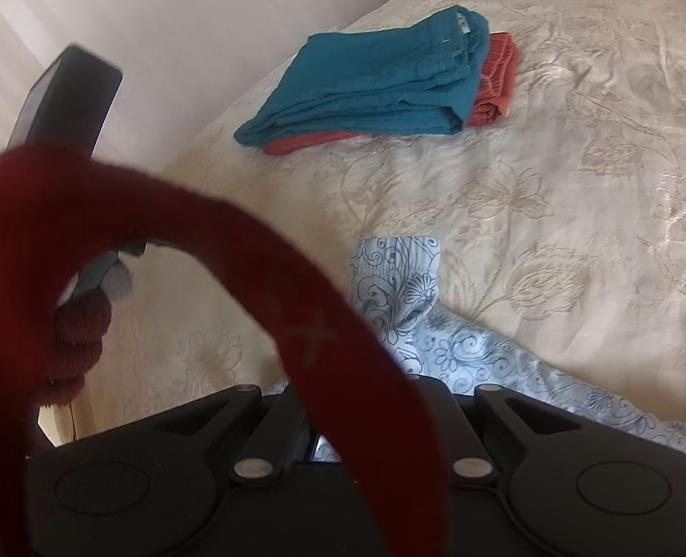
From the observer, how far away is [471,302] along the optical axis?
0.770 feet

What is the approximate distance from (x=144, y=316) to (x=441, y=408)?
392 millimetres

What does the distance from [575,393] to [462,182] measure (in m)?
0.193

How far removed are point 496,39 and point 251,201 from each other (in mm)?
367

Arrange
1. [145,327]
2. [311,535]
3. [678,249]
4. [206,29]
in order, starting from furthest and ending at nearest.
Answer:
[206,29]
[145,327]
[678,249]
[311,535]

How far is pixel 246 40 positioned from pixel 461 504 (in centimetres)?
146.1

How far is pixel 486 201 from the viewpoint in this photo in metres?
0.269

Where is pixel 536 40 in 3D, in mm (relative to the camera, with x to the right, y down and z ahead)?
(252, -317, 370)

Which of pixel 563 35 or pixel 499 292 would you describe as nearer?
pixel 499 292

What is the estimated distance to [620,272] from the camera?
192 mm

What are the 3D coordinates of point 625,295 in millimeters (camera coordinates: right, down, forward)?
(176, 11, 185)

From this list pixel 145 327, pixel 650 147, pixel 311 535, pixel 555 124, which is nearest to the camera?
pixel 311 535

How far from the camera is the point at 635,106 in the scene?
0.250 meters

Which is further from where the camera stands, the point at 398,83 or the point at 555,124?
the point at 398,83

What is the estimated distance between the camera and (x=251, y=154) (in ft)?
1.570

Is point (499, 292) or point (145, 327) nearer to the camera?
point (499, 292)

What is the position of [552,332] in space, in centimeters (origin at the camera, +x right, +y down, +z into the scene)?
(12.7, 3.3, 19.9)

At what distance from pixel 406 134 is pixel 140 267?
0.367 m

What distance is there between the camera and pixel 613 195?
8.51 inches

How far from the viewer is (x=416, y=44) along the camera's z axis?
14.60 inches

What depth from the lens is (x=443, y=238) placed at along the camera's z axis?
0.271 metres

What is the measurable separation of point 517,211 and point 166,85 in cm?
123.9

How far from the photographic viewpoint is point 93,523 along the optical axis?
0.122ft
